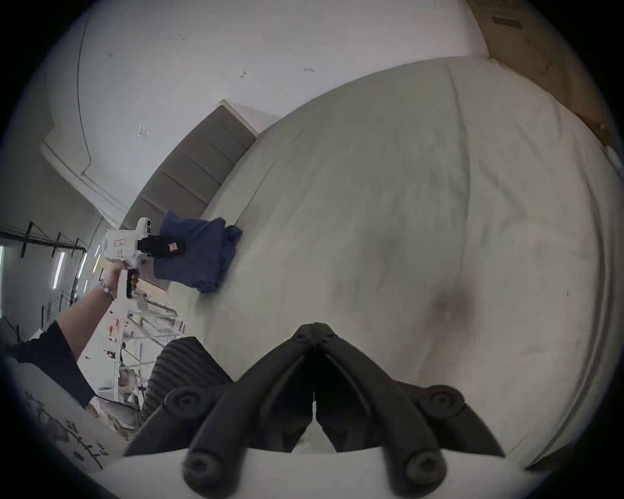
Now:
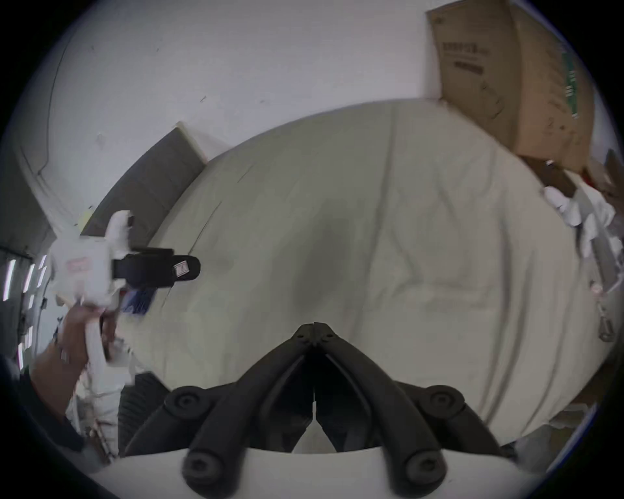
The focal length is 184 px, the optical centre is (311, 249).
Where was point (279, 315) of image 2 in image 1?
[347, 264]
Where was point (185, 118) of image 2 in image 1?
[228, 96]
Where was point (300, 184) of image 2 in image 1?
[362, 130]
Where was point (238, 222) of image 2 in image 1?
[295, 174]
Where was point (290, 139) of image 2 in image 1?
[342, 98]
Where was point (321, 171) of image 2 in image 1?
[383, 116]
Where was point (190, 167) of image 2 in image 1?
[241, 140]
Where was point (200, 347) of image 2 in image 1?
[245, 309]
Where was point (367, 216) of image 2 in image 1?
[447, 150]
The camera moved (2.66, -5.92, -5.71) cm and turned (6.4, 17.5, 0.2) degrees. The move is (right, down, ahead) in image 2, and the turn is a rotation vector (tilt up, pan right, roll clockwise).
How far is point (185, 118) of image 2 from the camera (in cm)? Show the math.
Same point in image 1: (228, 96)
Lens distortion: too large to triangulate
Estimated depth ≈ 82.0 cm
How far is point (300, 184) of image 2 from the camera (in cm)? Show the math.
Same point in image 1: (362, 130)
Lens distortion: too large to triangulate
Estimated depth ≈ 44.4 cm
